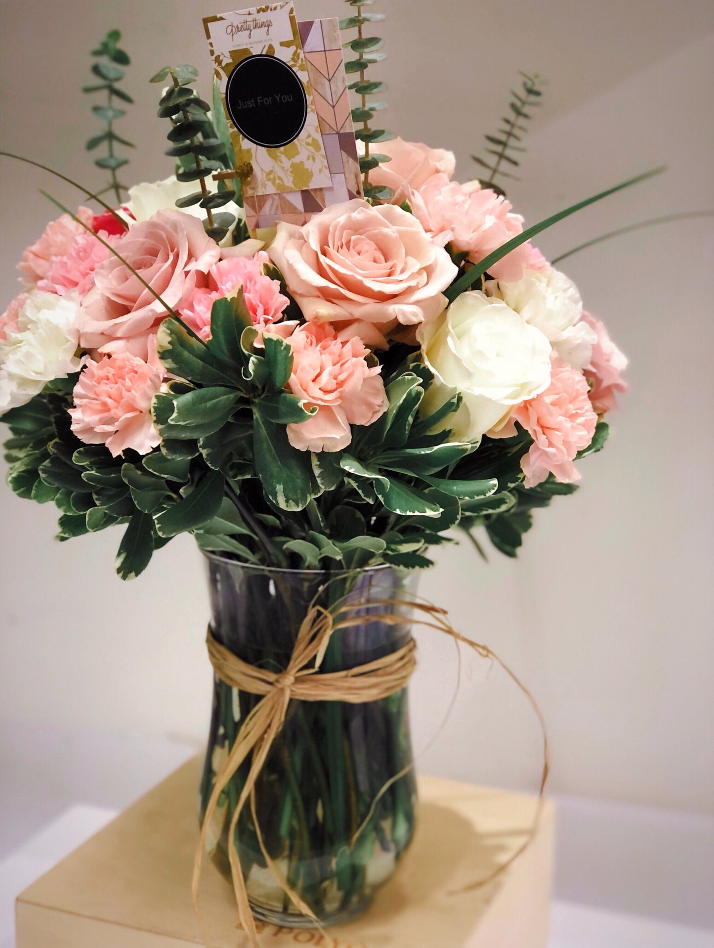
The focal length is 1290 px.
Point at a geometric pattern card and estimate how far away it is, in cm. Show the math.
Position in the image: (329, 131)
Opposite edges: (299, 224), (337, 21)
Size in pixels = sqrt((337 - 299)^2 + (224 - 21)^2) = 207 px
Real size ≈ 10.2 cm
Distance = focal length * real size / size in pixels = 1290 * 10.2 / 207 = 63.6 cm
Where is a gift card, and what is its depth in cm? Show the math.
Position in the image: (287, 112)
Opposite edges: (262, 8), (310, 216)
Size in pixels = sqrt((310 - 262)^2 + (216 - 8)^2) = 213 px
Real size ≈ 10.5 cm
Distance = focal length * real size / size in pixels = 1290 * 10.5 / 213 = 63.6 cm
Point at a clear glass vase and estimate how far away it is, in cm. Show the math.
Position in the image: (311, 747)
Opposite edges: (296, 570), (325, 924)
Size in pixels = sqrt((325 - 296)^2 + (924 - 570)^2) = 355 px
Real size ≈ 19.8 cm
Distance = focal length * real size / size in pixels = 1290 * 19.8 / 355 = 71.9 cm
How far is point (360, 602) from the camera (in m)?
0.708
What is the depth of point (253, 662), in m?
0.723
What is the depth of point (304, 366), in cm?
59.2
